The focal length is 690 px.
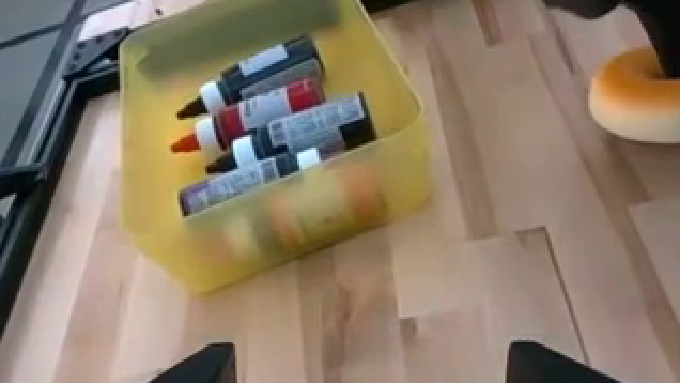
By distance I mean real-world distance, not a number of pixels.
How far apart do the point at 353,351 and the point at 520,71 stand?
0.239 m

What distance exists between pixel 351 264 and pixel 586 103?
0.182 m

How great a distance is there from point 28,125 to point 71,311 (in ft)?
7.456

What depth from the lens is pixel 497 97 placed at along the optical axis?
1.564ft

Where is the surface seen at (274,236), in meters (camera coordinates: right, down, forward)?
(-0.039, 0.027, 0.407)

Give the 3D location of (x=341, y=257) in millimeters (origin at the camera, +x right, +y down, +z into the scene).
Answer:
(0, 40, 415)

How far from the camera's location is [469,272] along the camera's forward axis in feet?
1.245

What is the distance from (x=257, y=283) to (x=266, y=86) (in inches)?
6.64

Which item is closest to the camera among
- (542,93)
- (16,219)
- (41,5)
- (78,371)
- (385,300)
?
(385,300)

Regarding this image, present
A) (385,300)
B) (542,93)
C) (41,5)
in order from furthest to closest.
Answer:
(41,5) > (542,93) > (385,300)

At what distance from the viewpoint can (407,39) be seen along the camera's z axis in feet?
1.836

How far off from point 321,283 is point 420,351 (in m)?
0.079

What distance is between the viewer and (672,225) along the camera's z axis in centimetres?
36.3

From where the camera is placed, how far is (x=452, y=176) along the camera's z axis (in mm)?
435

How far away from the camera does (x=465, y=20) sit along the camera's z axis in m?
0.553

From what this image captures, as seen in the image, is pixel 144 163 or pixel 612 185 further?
pixel 144 163

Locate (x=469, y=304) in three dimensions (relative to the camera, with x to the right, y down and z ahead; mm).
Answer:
(68, 60, 364)

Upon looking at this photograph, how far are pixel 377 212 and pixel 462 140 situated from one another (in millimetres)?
85

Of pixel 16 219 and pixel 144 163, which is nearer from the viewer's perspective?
pixel 144 163

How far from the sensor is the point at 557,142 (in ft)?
1.412

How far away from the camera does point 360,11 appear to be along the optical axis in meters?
0.486

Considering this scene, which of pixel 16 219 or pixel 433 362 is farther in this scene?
pixel 16 219

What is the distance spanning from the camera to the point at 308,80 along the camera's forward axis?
0.500 metres
